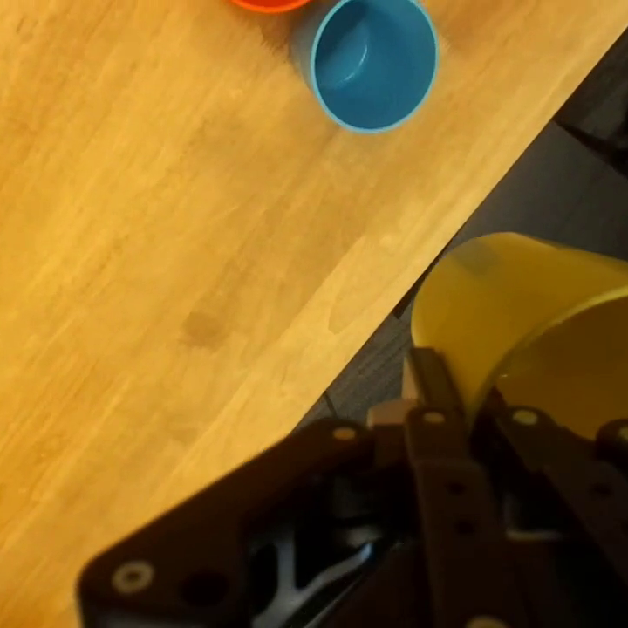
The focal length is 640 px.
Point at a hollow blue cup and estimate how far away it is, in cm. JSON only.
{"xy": [377, 64], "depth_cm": 42.3}
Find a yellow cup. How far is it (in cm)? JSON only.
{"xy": [529, 279], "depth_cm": 15.5}
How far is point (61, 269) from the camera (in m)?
0.45
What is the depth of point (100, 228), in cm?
44.4
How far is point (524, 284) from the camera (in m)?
0.15
